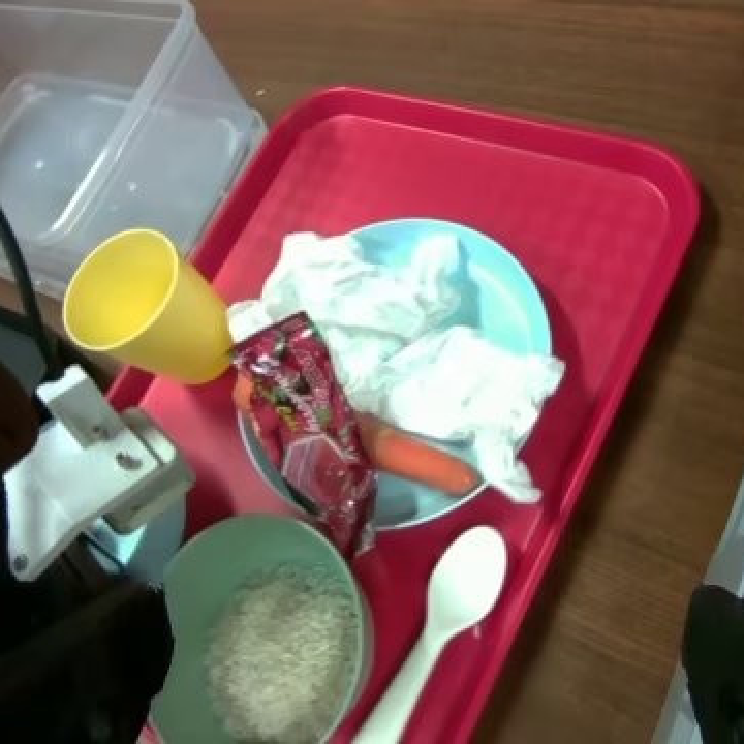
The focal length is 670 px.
Prompt: Would a left-to-right scan of this photo reach the red shiny wrapper before the cup?
(1) no (2) yes
Response: (1) no

Prompt: Viewed from the camera, which direction does the cup move if it trades places with the red shiny wrapper: right or left?
(1) right (2) left
Response: (1) right

